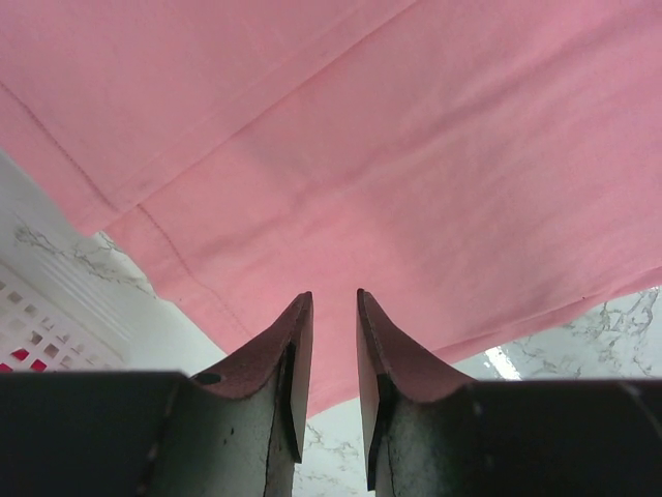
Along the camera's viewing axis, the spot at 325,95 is 17.3 cm out.
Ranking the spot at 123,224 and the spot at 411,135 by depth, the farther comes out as the spot at 123,224.
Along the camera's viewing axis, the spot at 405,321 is 23.2 cm out.
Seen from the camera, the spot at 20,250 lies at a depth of 22.6 cm.
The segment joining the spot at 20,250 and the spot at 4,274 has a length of 1.6 cm.
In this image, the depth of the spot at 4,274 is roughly 22.3 cm.
